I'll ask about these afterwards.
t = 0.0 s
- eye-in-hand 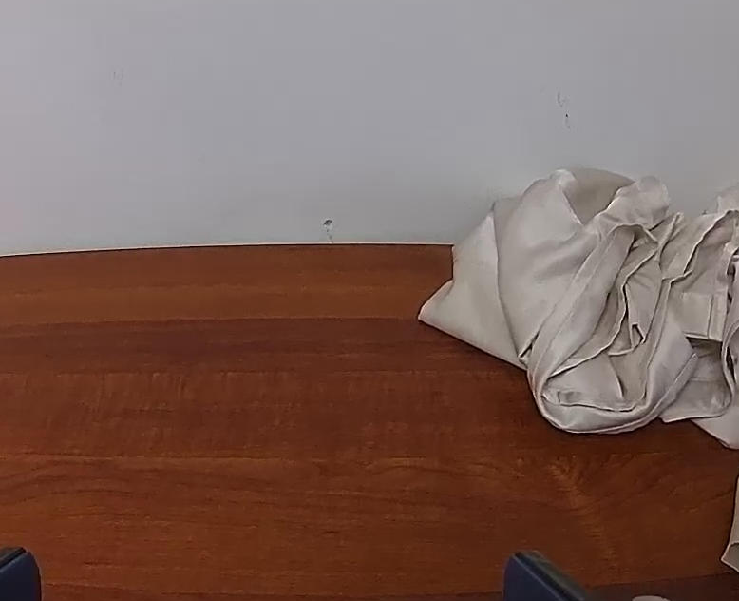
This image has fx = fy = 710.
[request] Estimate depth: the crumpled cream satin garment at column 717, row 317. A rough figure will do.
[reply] 0.43 m.
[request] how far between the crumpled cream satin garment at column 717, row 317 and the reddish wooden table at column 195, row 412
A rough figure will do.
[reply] 0.36 m.
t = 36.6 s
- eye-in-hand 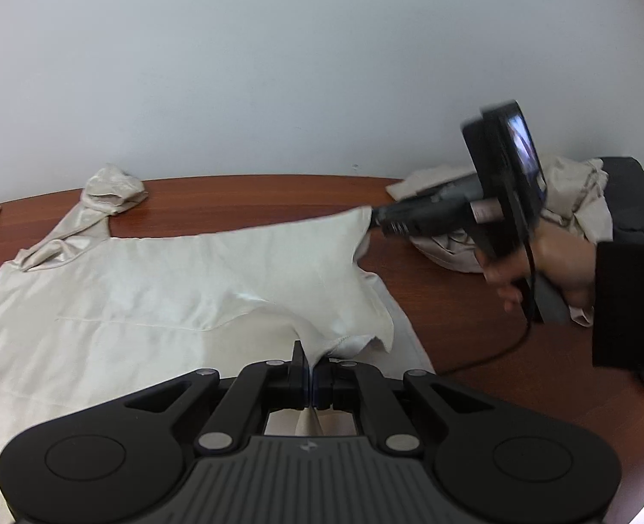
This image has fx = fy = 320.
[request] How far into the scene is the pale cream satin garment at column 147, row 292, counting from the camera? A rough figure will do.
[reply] 0.34 m.
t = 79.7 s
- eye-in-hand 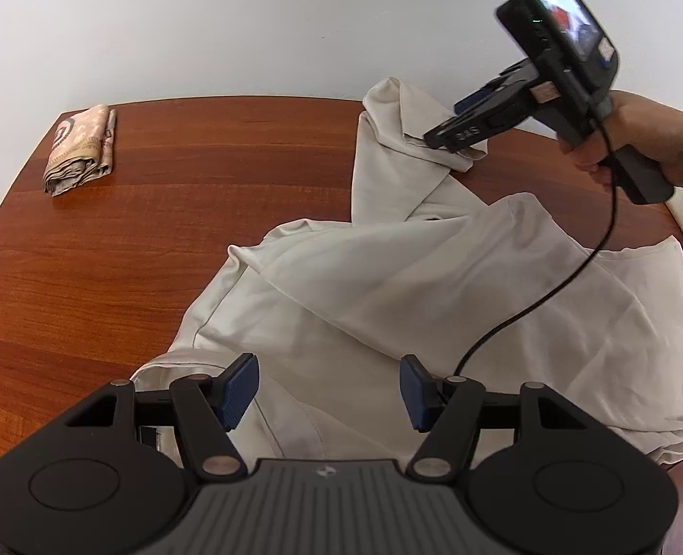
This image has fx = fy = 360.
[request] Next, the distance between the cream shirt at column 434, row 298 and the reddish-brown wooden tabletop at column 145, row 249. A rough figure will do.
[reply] 0.25 m.
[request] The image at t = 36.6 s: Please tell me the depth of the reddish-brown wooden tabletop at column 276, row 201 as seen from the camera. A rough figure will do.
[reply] 0.51 m.
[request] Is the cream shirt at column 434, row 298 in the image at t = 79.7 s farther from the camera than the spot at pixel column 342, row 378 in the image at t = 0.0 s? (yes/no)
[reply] No.
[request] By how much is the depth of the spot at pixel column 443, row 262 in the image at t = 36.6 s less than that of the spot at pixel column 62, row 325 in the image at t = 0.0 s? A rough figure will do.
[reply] 0.12 m.
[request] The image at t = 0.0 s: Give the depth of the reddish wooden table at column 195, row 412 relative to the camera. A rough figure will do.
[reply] 0.48 m.
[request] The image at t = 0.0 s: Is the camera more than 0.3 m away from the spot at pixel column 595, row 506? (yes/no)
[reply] Yes.
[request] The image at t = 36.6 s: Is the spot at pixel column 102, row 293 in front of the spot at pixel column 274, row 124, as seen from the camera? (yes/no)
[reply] Yes.
